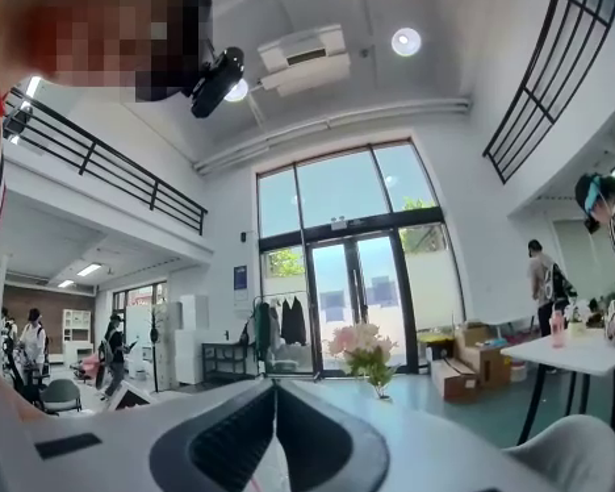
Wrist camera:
[request] How far is it from the surface at (419, 301) over to the surface at (436, 141) (m)? Answer in JSON.
[reply] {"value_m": 3.17}
[request] What's the depth of the surface at (302, 354) in this frame (m)? Answer in JSON.
[reply] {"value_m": 3.09}
[request] Distance from camera: which is greater, the surface at (436, 141) or the surface at (434, 288)? Answer in JSON.
[reply] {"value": "surface at (436, 141)"}
[request] Distance of the surface at (419, 301) from the lens (m)? Answer in JSON.
[reply] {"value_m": 3.05}
[request] Estimate the distance that separates the surface at (434, 288) and the surface at (203, 186). In m, please. Answer in JSON.
[reply] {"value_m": 5.36}
[request] From where the camera stands, is the surface at (120, 233) or the surface at (283, 225) closer? Answer in JSON.
[reply] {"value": "surface at (120, 233)"}
[request] How far is the surface at (120, 233) away from the surface at (302, 354) (m)? Answer in JSON.
[reply] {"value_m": 3.54}
[request] How far is the surface at (203, 186) from me, looking through this camera (m)? Answer in JSON.
[reply] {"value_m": 4.47}
